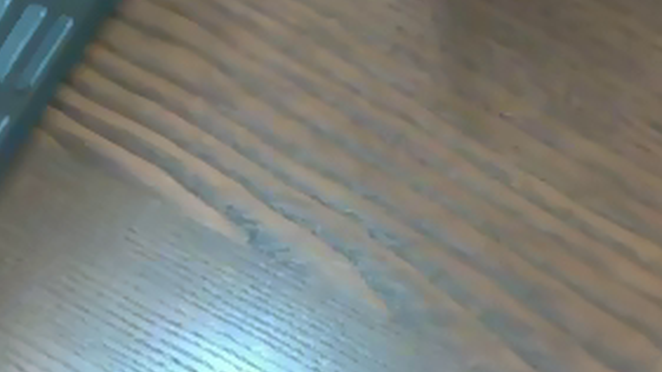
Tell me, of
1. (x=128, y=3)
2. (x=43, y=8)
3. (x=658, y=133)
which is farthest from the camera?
(x=128, y=3)

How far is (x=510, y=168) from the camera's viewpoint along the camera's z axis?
0.284 metres

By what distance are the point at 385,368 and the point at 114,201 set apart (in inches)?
4.73

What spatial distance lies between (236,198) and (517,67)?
117 mm

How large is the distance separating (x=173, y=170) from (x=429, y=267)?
10.4 centimetres

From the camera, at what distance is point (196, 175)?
29.8 centimetres

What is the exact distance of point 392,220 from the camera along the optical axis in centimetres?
29.0

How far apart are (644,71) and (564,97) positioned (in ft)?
0.106

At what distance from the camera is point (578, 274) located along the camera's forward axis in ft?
0.923

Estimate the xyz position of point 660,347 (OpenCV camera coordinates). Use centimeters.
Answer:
(12.5, 6.1, 27.8)

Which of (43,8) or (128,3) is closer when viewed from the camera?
(43,8)

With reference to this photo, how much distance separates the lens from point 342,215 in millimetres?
292

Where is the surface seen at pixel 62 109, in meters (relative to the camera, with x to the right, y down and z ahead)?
(-0.100, -0.029, 0.304)

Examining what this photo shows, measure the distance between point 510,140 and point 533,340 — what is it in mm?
76

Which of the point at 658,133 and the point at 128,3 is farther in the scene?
the point at 128,3

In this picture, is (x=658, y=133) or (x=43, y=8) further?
(x=658, y=133)

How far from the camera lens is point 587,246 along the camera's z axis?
0.922 feet

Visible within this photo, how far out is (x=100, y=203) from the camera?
0.303 metres

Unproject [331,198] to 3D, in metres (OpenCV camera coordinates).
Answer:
(0.001, 0.005, 0.292)

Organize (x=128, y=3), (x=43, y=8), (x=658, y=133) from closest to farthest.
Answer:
1. (x=43, y=8)
2. (x=658, y=133)
3. (x=128, y=3)

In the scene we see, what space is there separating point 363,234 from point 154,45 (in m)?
0.107

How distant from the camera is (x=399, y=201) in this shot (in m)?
0.289

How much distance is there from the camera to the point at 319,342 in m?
0.293
